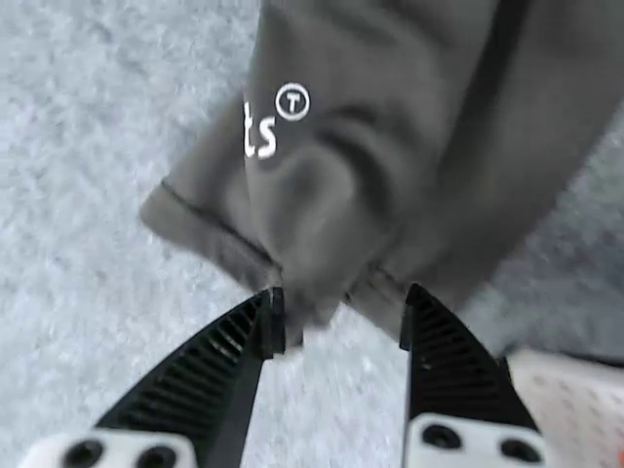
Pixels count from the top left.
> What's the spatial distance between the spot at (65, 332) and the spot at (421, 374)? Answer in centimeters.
~21.4 centimeters
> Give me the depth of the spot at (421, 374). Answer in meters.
~0.093 meters
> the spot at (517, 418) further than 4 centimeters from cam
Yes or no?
Yes
